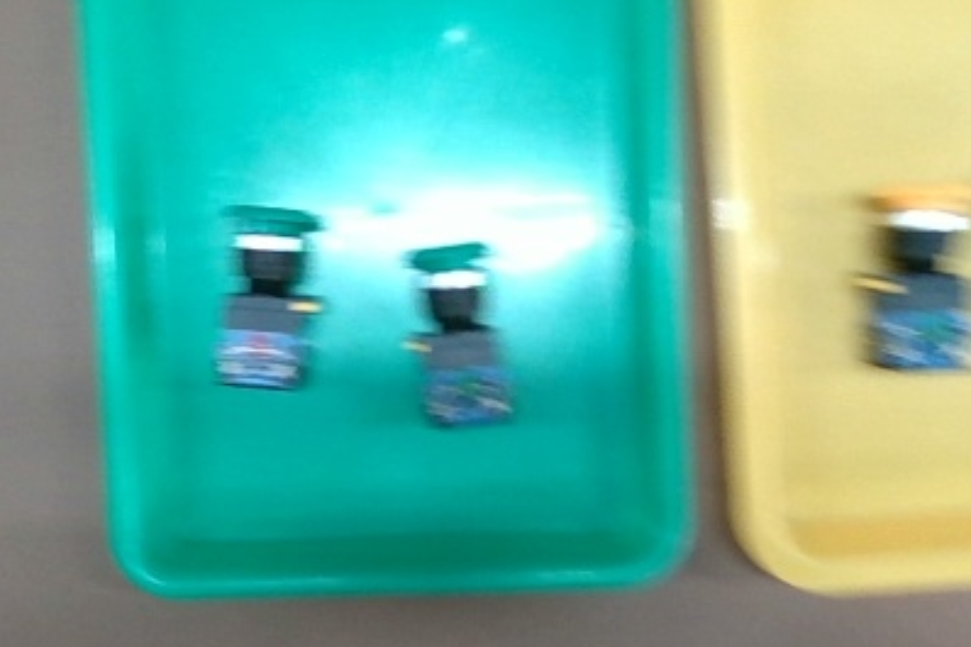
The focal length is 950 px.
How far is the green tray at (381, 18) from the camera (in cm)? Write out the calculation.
Actual size ≈ 25.4 cm
Edges: (93, 207), (681, 185)
Size in the image = √((681 − 93)² + (207 − 185)²) = 588 px
Distance from the camera = focal length × actual size / size in the image = 950 × 25.4 / 588 = 41.0 cm
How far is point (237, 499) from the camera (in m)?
0.44
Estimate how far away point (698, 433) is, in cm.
42.3
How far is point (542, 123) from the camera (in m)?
0.42
